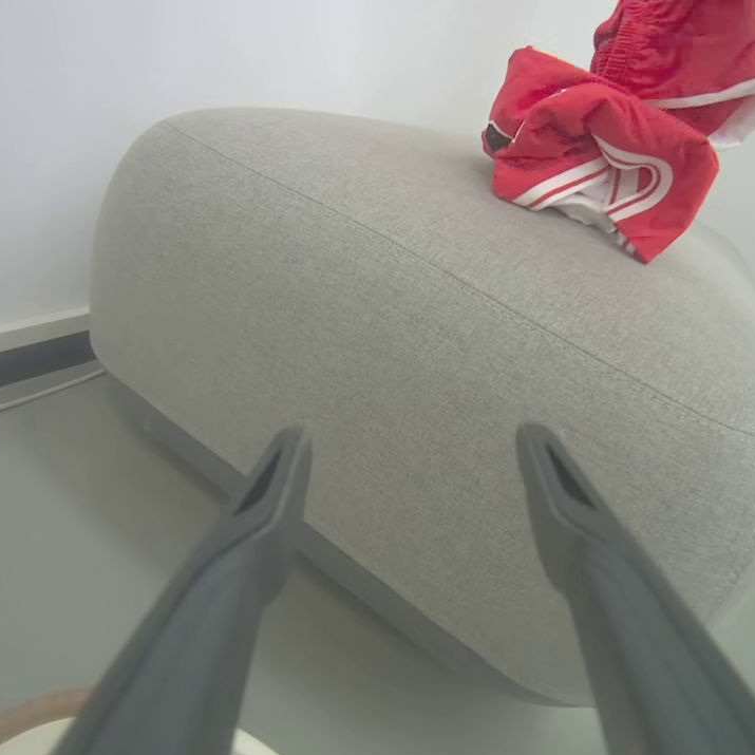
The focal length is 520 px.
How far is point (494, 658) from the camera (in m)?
0.349
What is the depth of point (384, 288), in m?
0.314
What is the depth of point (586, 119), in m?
0.343
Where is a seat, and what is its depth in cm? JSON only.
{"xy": [381, 296], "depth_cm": 31.4}
